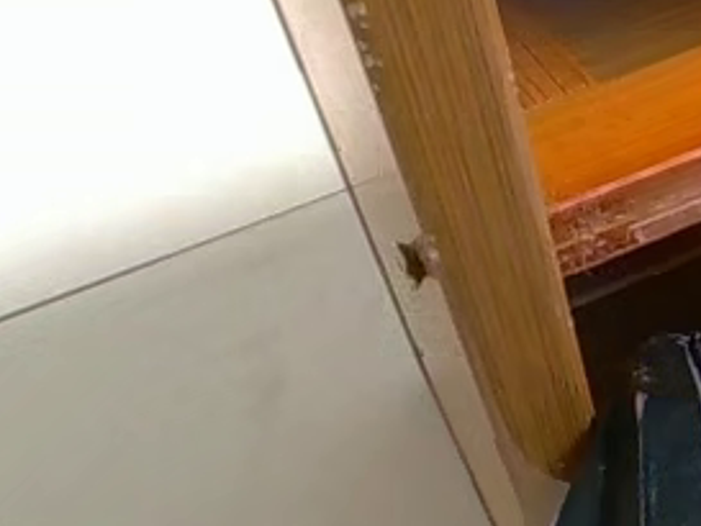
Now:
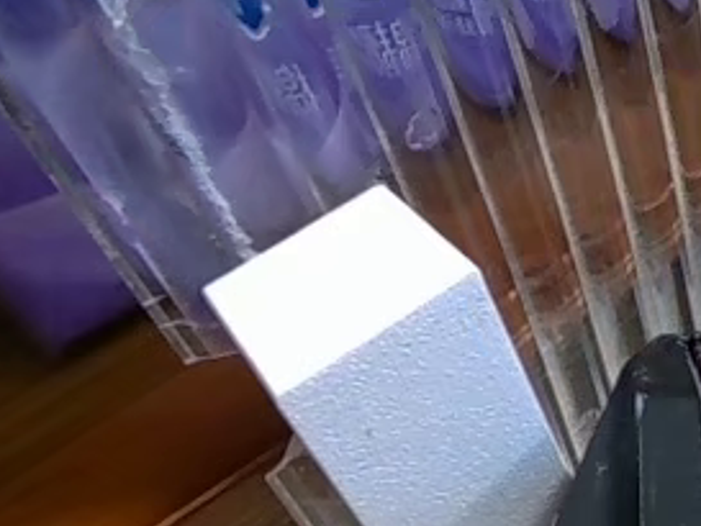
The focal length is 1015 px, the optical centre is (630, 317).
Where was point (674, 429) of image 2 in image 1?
on the gripper
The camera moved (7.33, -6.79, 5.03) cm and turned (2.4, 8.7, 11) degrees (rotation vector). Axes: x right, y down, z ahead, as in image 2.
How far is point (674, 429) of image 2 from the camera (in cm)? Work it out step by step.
Match in image 1: it moves with the camera, so can't triangulate
Depth ≈ 8.8 cm
